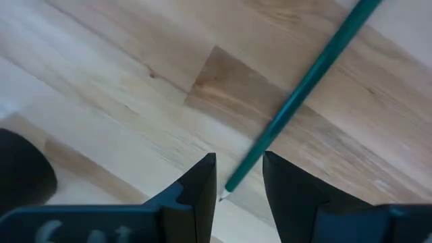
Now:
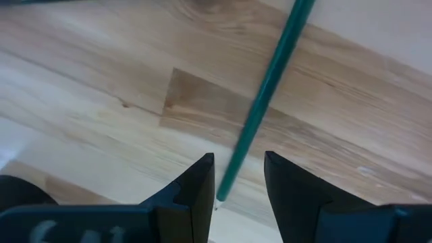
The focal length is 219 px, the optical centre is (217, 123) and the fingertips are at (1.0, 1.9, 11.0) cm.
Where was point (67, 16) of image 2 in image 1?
out of view
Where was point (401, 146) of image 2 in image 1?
[425, 166]
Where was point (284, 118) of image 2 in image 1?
[315, 118]
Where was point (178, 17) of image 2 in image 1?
out of view
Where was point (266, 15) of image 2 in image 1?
[327, 8]
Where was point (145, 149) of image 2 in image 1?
[162, 126]
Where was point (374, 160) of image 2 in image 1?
[394, 176]
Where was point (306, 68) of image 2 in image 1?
[352, 70]
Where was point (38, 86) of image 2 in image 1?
[63, 39]
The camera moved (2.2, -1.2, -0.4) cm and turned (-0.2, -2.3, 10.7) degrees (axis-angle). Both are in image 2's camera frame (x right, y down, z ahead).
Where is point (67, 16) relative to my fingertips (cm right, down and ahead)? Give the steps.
Same point in image 1: out of view, so can't triangulate
Depth: about 13.7 cm
Right of the camera: about -9.5 cm
Down from the camera: about -6.8 cm
Offset = (right, down, depth) - fingertips = (-9.5, -6.8, 13.7) - (1.0, 1.9, 11.0) = (-10.5, -8.7, 2.7) cm
Would the fingertips close on that exact spot? no
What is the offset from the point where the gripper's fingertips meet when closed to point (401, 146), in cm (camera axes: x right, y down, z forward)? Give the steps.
Same point in image 1: (425, 166)
Lens distortion: small
With the camera's turn undone = (425, 166) rotated by (0.2, 2.3, -10.7) degrees = (447, 125)
Disparity in x = 447 - 401 = 46 px
Pixels from centre = 447 - 217 = 230 px
Depth = (focal length * move right - pixels from centre * move ahead) / disparity = (219 * 2.2 - 230 * (-0.4)) / 46 = (481.8 - (-92)) / 46 = 573.8 / 46 = 12.5 cm
Right of the camera = (x - centre x) * depth / focal length = (401 - 217) * 12.5 / 219 = 10.5 cm
Down from the camera = (y - centre y) * depth / focal length = (146 - 123) * 12.5 / 219 = 1.3 cm
Offset = (right, down, depth) - fingertips = (10.5, 1.3, 12.5) - (1.0, 1.9, 11.0) = (9.5, -0.6, 1.5) cm
Would the fingertips close on that exact spot? no
